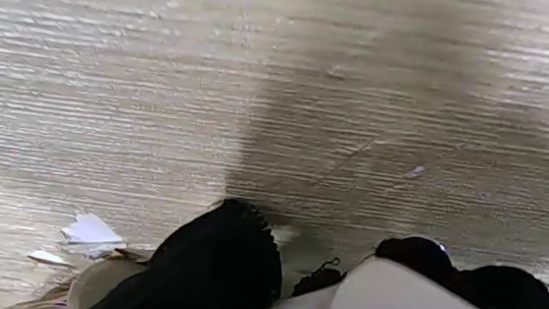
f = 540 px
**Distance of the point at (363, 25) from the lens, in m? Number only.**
0.069

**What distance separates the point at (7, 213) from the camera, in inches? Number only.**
4.9

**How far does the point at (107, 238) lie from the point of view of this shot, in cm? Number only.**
12.9

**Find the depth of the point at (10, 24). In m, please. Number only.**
0.078

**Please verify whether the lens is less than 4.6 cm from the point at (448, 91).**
No.

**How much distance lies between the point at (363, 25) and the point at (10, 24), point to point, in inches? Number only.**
1.8

